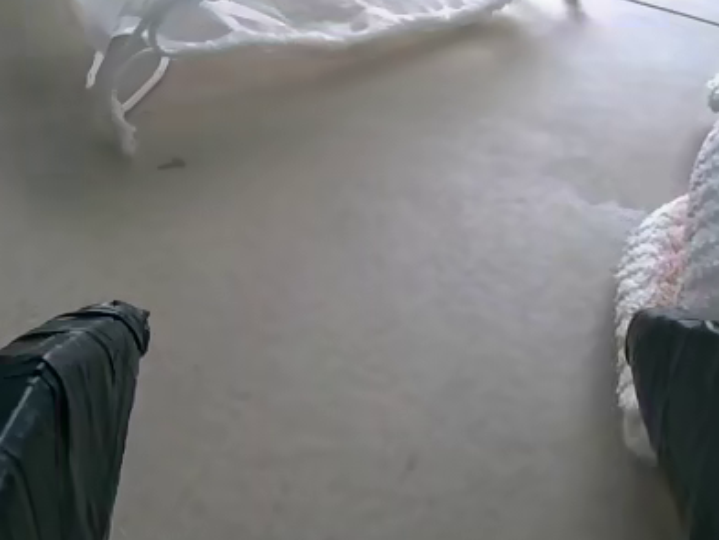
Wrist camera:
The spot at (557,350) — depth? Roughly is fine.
Roughly 16 centimeters.
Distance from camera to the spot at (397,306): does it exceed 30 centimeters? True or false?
False
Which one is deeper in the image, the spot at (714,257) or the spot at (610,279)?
That's the spot at (610,279).
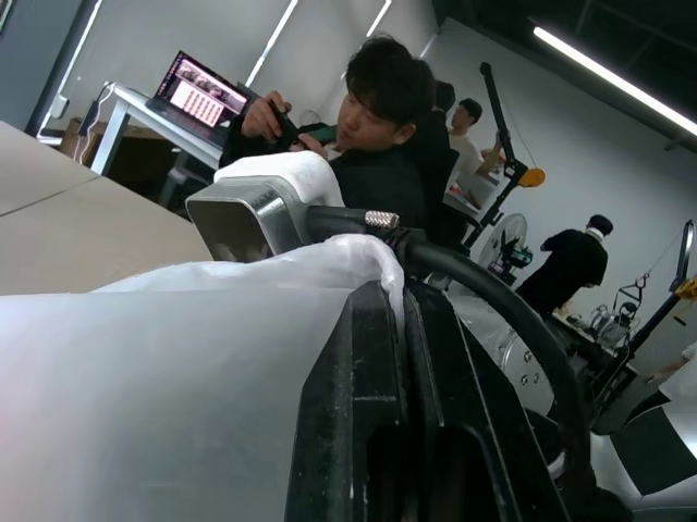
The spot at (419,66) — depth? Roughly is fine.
Roughly 94 centimeters.
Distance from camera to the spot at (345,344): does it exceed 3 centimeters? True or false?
True
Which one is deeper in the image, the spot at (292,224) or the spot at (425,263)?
That's the spot at (292,224).
